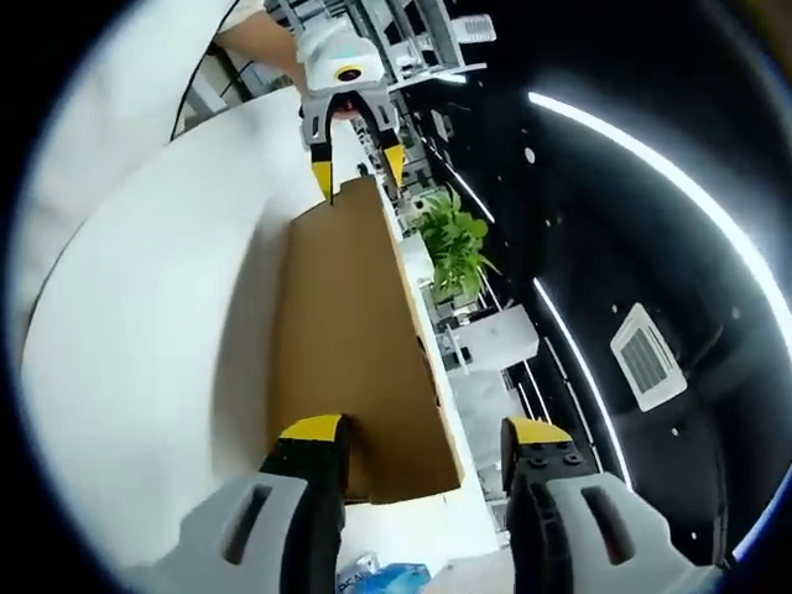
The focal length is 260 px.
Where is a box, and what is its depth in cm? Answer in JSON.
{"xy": [348, 339], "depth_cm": 14.8}
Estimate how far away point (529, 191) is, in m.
3.415
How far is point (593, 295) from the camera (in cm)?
280.8
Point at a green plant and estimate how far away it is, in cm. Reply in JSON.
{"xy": [452, 234], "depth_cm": 77.0}
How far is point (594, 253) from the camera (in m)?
2.515
